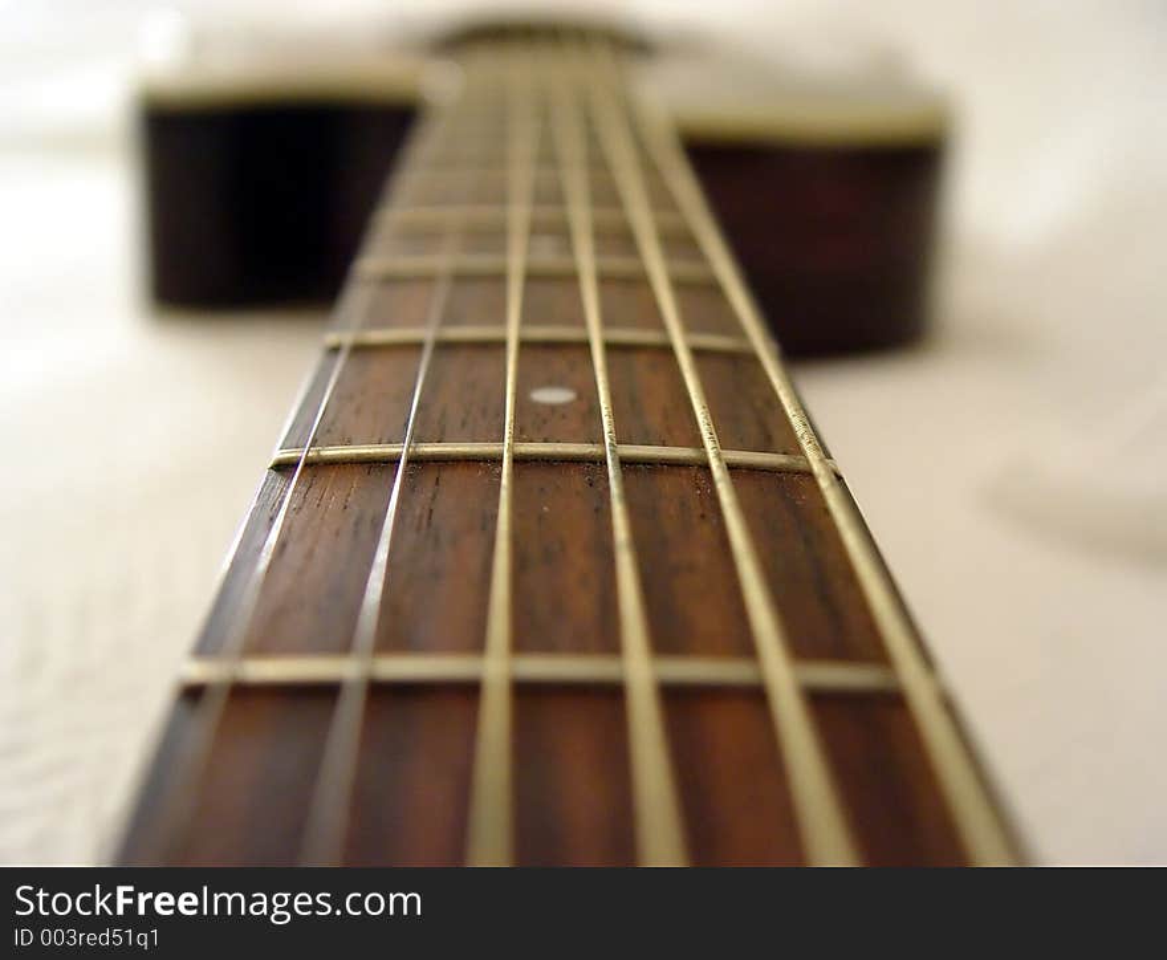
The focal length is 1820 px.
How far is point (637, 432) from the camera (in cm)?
23.2
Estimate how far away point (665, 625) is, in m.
0.19
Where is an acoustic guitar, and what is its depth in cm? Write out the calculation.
Location: (556, 471)
Opposite edges: (483, 27), (622, 862)
Span in the image = sqrt((622 - 483)**2 + (862 - 27)**2) = 846 px
True span ~ 10.0 cm
Depth = focal length * true span / span in the image = 1820 * 10.0 / 846 = 21.5 cm
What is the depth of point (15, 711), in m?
0.29
